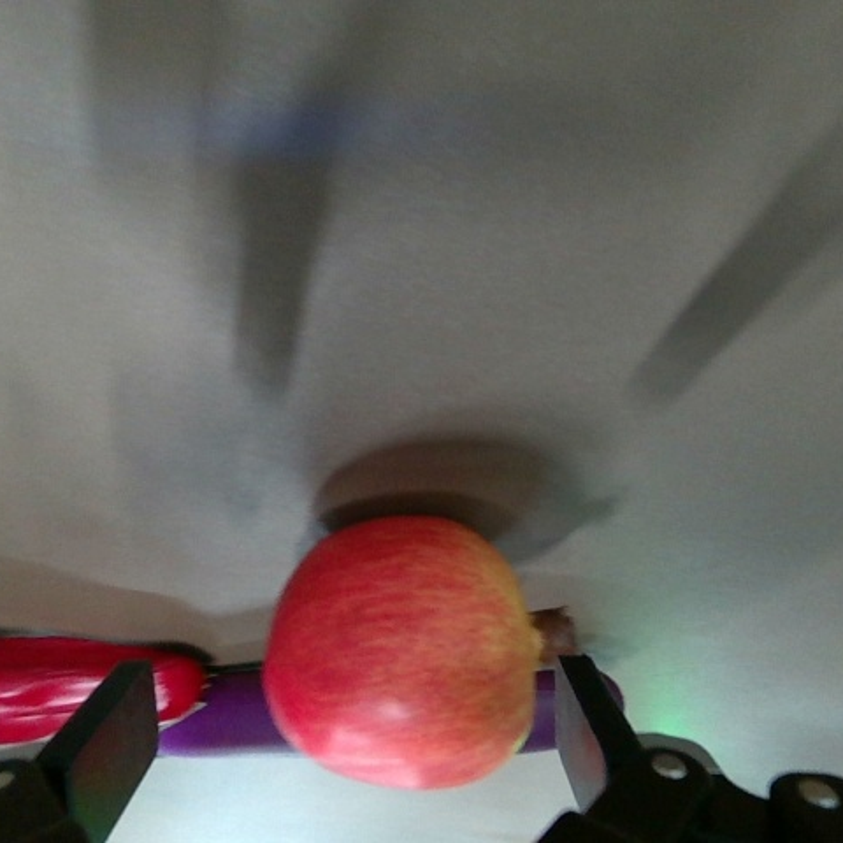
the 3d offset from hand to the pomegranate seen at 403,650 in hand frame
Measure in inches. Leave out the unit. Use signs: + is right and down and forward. 0.4, -0.2, 0.1
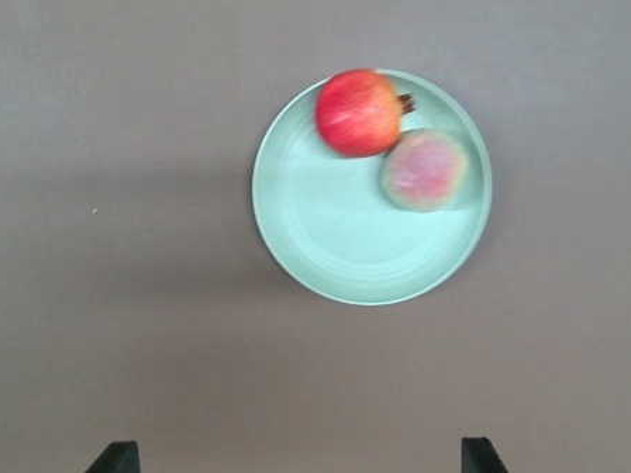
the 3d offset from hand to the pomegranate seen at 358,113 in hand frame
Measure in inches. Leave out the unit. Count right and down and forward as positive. 1.2, -5.5, 12.2
